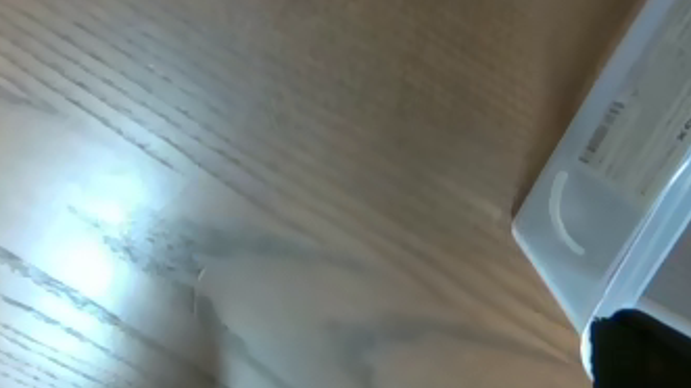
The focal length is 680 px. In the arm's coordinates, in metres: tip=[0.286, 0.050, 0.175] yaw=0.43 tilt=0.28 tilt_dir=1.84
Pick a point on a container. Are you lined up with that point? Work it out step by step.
Container: at (648, 228)
Going straight down, the gripper lands at: (248, 104)
Gap right in the image ≈ 0.115 m
Gap up in the image ≈ -0.019 m
Image right, in the arm's axes = (cos(yaw), sin(yaw)) = (cos(0.43), sin(0.43)) = (0.909, 0.417)
Image up, in the arm's axes = (-sin(yaw), cos(yaw)) = (-0.417, 0.909)
Move = gap right × image right + gap up × image up = 0.115 × (0.909, 0.417) + (-0.019) × (-0.417, 0.909) = (0.112, 0.031) m
New position = tip + move = (0.286, 0.050) + (0.112, 0.031) = (0.398, 0.081) m
Distance to move = √(0.112² + 0.031²) = 0.116 m
Lined up (within 0.02 m)? 0.116 ≥ 0.02, so no
